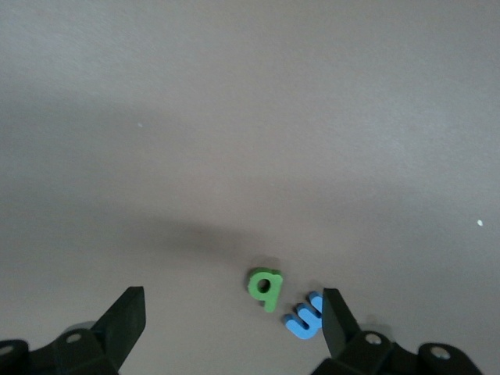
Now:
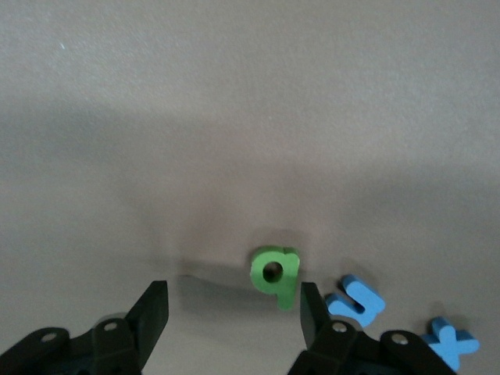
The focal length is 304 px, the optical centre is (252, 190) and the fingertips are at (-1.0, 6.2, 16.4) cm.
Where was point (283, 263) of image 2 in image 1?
[271, 280]
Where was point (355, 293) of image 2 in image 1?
[316, 304]
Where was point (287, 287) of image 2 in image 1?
[272, 296]
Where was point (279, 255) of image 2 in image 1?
[269, 276]
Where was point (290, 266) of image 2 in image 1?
[275, 282]
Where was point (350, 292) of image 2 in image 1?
[314, 303]
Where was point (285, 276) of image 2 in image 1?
[271, 289]
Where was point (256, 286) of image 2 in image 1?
[252, 294]
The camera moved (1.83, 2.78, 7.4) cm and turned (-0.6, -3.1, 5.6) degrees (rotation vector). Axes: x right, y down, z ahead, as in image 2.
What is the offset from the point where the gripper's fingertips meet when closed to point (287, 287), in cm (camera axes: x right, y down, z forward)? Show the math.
In image 1: (272, 296)
Lens distortion: small, but there's too little parallax to triangulate reliably
Depth by eye ≈ 15.2 cm
Right of the camera = (x - centre x) × depth / focal length = (287 - 252) × 15.2 / 304 = 1.8 cm
Down from the camera = (y - centre y) × depth / focal length = (287 - 190) × 15.2 / 304 = 4.8 cm
From the fingertips = (right, down, depth) - fingertips = (1.8, 4.8, 15.2) - (-1.0, 6.2, 16.4) = (2.8, -1.4, -1.2) cm
Would the fingertips close on that exact spot? maybe
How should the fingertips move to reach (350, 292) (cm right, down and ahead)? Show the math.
In image 1: (314, 303)
Lens distortion: small
Without the rotation = (314, 303) rotated by (0.6, 3.1, -5.6) degrees = (342, 293)
Shift in x = 342 - 350 = -8 px, too small to triangulate
Depth by eye ≈ 15.5 cm
Right of the camera = (x - centre x) × depth / focal length = (350 - 252) × 15.5 / 304 = 5.0 cm
Down from the camera = (y - centre y) × depth / focal length = (292 - 190) × 15.5 / 304 = 5.2 cm
From the fingertips = (right, down, depth) - fingertips = (5.0, 5.2, 15.5) - (-1.0, 6.2, 16.4) = (6.0, -1.0, -0.9) cm
Would the fingertips close on that exact spot? no
